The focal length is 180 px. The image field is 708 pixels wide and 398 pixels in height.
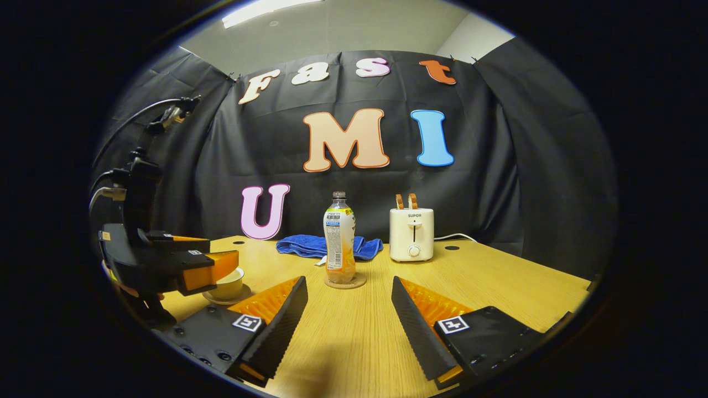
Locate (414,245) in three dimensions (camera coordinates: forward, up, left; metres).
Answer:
(0.460, -0.134, -0.166)

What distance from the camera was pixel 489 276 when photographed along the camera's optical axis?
298 millimetres

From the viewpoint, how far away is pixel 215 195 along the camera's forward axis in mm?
827

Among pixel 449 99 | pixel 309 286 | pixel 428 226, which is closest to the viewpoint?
pixel 309 286

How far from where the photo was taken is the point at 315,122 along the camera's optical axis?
0.758 meters

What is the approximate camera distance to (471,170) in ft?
2.087

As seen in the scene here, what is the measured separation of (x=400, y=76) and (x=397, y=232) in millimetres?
909

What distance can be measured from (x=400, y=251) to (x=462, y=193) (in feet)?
1.397

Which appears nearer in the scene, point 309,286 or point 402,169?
point 309,286

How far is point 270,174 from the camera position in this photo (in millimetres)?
810

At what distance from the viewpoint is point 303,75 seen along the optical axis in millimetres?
772

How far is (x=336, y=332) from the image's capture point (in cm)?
19.1

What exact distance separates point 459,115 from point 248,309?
0.985 metres

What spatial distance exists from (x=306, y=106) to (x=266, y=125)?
259 mm

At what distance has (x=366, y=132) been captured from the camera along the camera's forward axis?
0.721 meters

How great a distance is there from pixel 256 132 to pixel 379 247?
3.087 ft

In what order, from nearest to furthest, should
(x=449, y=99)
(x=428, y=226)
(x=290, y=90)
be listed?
(x=428, y=226) < (x=449, y=99) < (x=290, y=90)

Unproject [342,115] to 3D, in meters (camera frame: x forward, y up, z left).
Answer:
(0.743, 0.480, 0.060)

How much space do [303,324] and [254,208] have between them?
78.2 centimetres

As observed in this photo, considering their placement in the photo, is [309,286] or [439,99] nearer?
[309,286]

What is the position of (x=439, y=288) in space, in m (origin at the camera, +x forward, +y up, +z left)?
(0.305, -0.206, -0.180)

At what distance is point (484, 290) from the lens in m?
0.246
